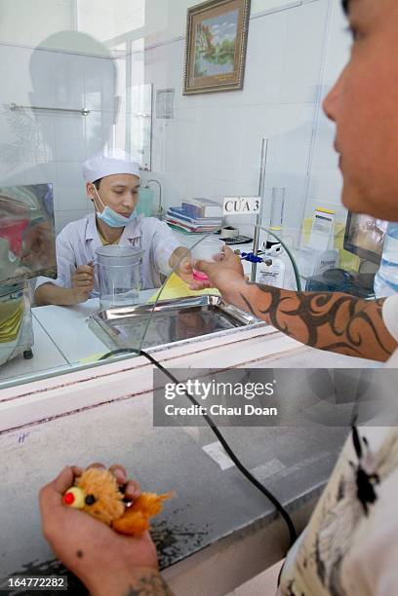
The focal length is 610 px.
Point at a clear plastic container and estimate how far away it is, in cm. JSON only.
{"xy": [118, 275], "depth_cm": 175.2}
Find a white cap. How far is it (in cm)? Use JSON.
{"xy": [109, 166], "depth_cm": 235.6}
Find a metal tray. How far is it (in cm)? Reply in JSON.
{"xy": [167, 320], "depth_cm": 154.9}
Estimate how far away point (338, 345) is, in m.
1.277
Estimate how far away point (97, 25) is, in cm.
276.4
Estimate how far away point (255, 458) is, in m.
1.106
